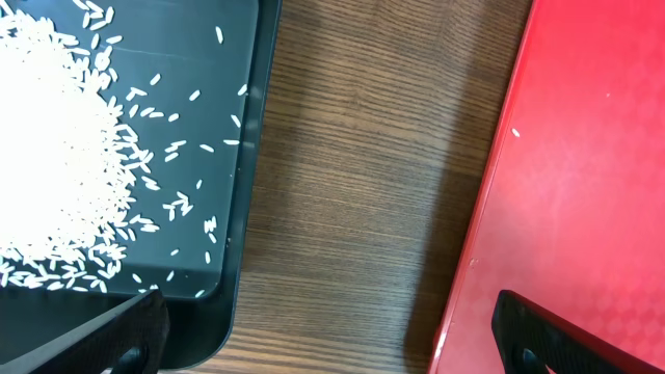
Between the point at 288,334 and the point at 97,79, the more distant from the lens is the point at 288,334.
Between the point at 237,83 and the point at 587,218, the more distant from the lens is the point at 587,218.
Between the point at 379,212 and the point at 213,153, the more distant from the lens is the point at 379,212.
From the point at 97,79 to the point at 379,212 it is 152 mm.
